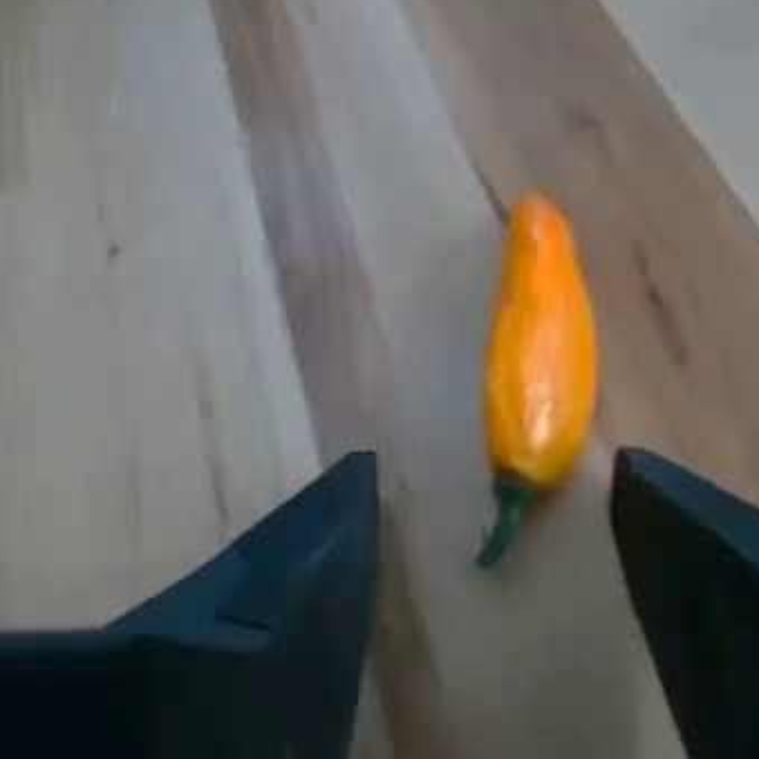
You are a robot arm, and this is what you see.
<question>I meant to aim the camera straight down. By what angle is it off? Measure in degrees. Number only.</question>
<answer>29</answer>
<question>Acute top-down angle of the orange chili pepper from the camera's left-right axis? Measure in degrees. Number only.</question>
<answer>82</answer>
